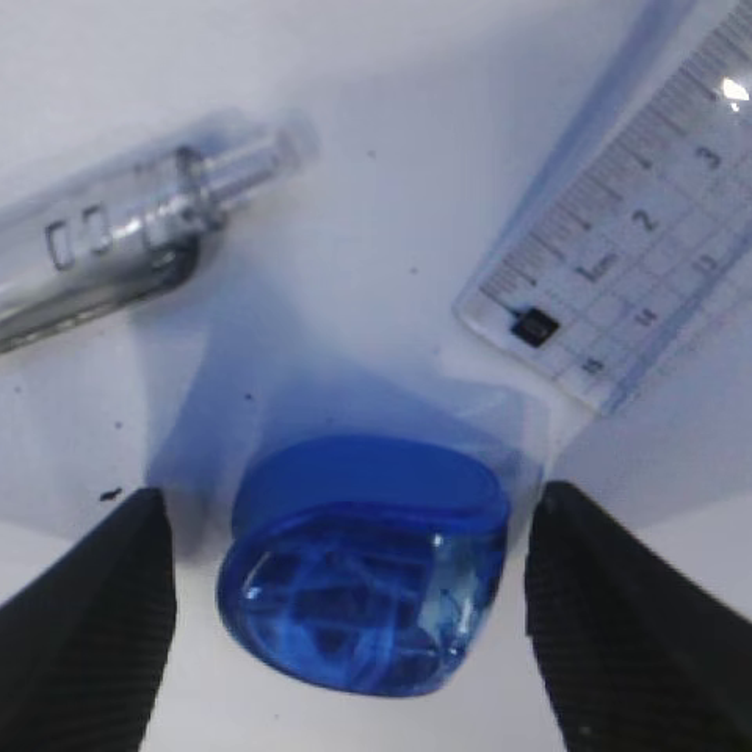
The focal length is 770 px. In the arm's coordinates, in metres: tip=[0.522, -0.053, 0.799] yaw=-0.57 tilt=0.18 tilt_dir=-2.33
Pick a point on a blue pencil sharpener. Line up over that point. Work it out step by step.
Blue pencil sharpener: at (359, 582)
Spot straight below the gripper: (346, 507)
Error right in the picture ≈ 0.002 m
Error up in the picture ≈ 0.002 m
Picture right, in the arm's axes = (cos(yaw), sin(yaw)) = (cos(-0.57), sin(-0.57)) = (0.842, -0.540)
Picture up, in the arm's axes = (-sin(yaw), cos(yaw)) = (0.540, 0.842)
Move = error right × picture right + error up × picture up = 0.002 × (0.842, -0.540) + 0.002 × (0.540, 0.842) = (0.003, 0.001) m
Goal = tip + move = (0.522, -0.053) + (0.003, 0.001) = (0.525, -0.052) m
Distance to move = √(0.003² + 0.001²) = 0.003 m
Lined up before the move (within 0.02 m)? 0.003 < 0.02, so yes
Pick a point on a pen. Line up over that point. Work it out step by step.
Pen: at (71, 274)
Spot straight below the gripper: (346, 507)
Error right in the picture ≈ -0.034 m
Error up in the picture ≈ 0.044 m
Picture right, in the arm's axes = (cos(yaw), sin(yaw)) = (cos(-0.57), sin(-0.57)) = (0.842, -0.540)
Picture up, in the arm's axes = (-sin(yaw), cos(yaw)) = (0.540, 0.842)
Move = error right × picture right + error up × picture up = -0.034 × (0.842, -0.540) + 0.044 × (0.540, 0.842) = (-0.005, 0.055) m
Goal = tip + move = (0.522, -0.053) + (-0.005, 0.055) = (0.517, 0.002) m
Distance to move = √((-0.005)² + 0.055²) = 0.055 m
Lined up before the move (within 0.02 m)? 0.055 ≥ 0.02, so no
